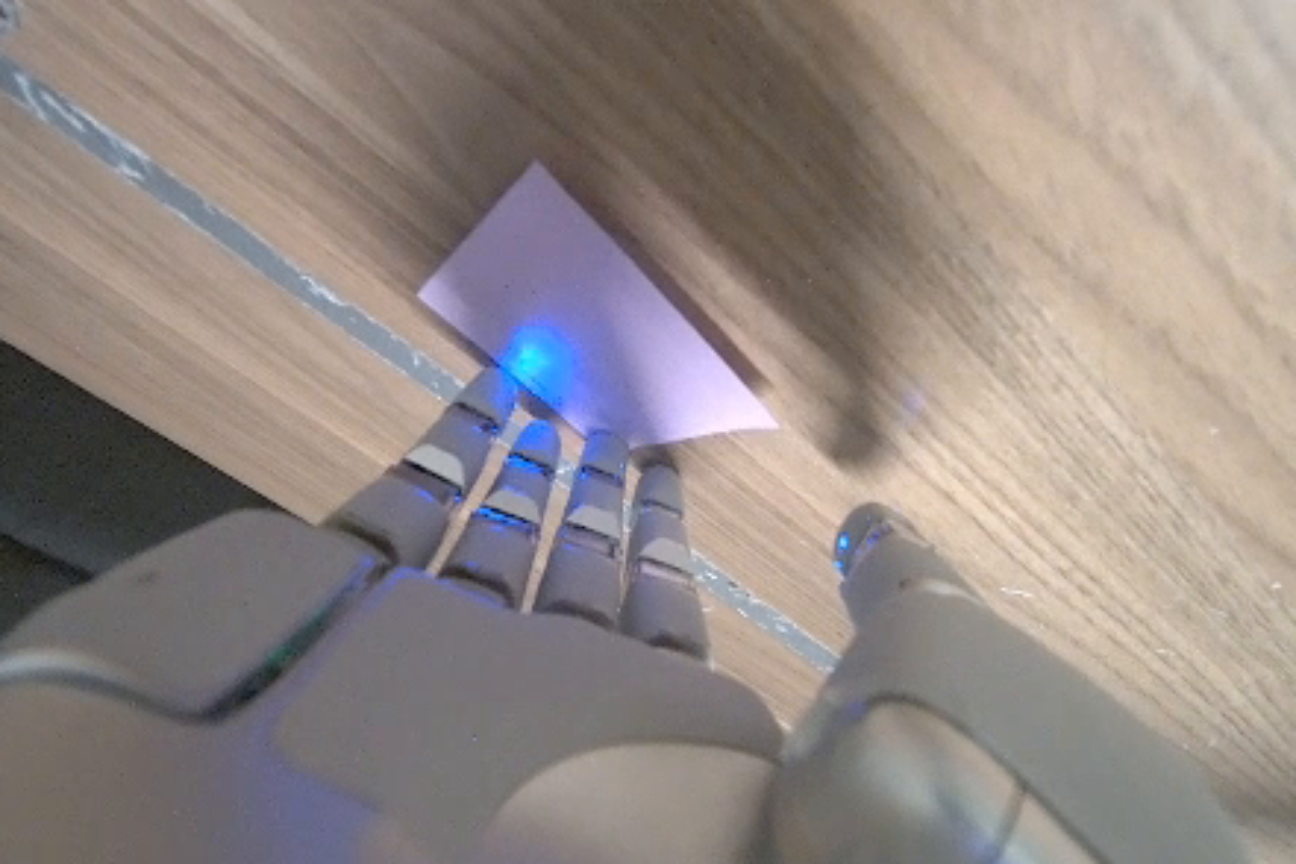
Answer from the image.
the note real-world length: 5.8 centimeters.
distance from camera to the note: 12.6 centimeters.
